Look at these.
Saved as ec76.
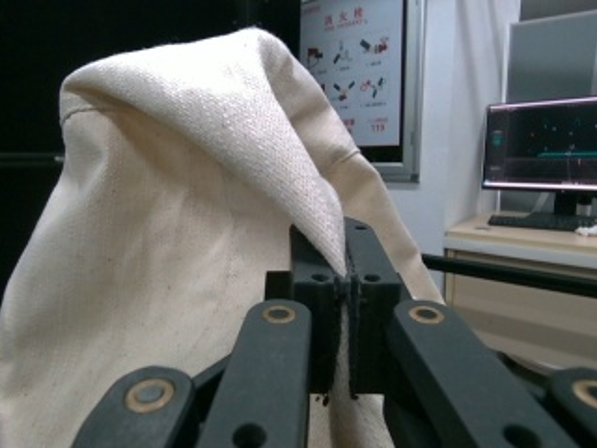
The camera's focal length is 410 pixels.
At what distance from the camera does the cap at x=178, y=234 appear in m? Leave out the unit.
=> 0.16
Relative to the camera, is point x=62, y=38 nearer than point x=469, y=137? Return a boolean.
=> True
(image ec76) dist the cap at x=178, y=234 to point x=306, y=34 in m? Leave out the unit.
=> 1.80
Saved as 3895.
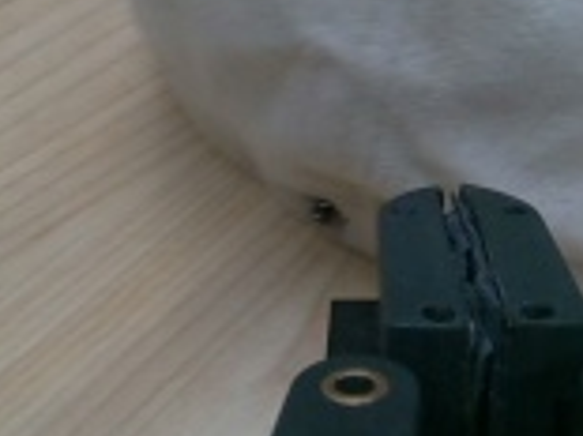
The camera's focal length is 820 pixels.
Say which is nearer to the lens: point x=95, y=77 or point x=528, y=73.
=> point x=528, y=73
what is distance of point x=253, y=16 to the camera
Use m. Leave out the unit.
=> 0.13
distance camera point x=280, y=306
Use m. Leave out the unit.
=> 0.16
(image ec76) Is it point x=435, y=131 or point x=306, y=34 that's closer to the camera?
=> point x=435, y=131
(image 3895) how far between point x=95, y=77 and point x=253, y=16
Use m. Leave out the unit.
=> 0.07
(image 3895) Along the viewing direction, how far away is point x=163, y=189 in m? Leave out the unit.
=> 0.17
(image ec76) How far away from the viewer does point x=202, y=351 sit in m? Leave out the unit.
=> 0.13
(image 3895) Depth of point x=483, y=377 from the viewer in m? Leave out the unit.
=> 0.08
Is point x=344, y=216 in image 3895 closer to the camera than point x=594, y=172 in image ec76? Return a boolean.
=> True
